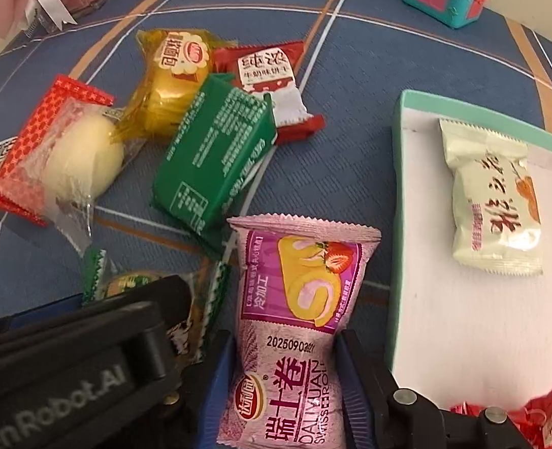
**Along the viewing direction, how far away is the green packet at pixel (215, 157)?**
13.7 cm

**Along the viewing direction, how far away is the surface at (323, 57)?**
20.8 cm

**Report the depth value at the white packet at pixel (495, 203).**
13.1 cm

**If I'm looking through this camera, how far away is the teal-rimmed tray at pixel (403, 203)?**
12.8 cm

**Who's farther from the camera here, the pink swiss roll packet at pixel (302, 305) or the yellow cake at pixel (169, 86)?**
The yellow cake

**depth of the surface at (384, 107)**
18.4 cm

